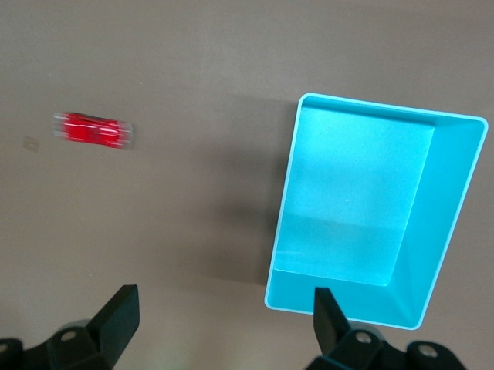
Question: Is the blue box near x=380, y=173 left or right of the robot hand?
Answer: right

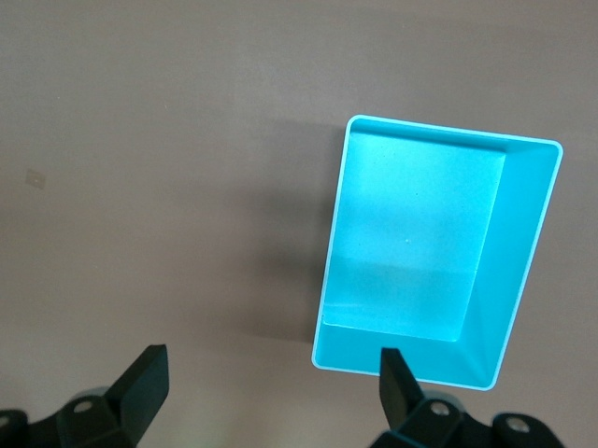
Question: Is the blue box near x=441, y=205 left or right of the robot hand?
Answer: right

